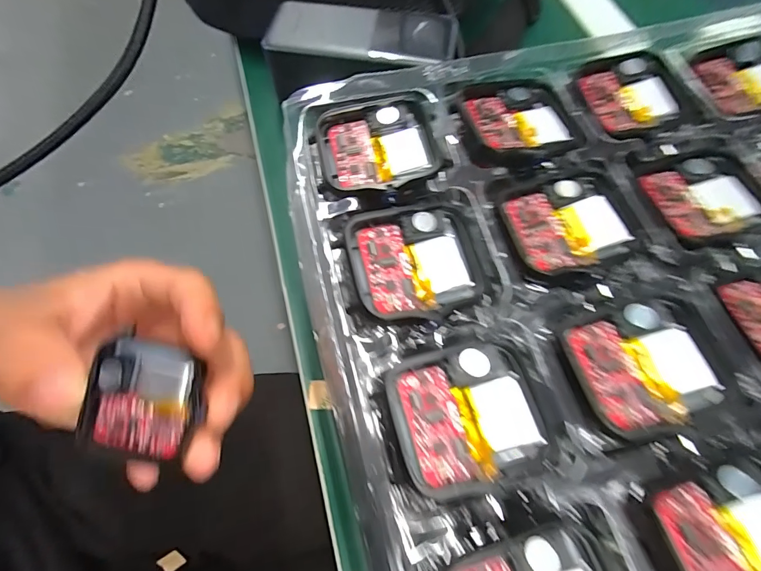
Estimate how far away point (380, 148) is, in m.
0.139
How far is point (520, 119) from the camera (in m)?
0.148
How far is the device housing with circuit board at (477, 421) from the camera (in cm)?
11.0
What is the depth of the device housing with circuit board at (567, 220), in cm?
13.6
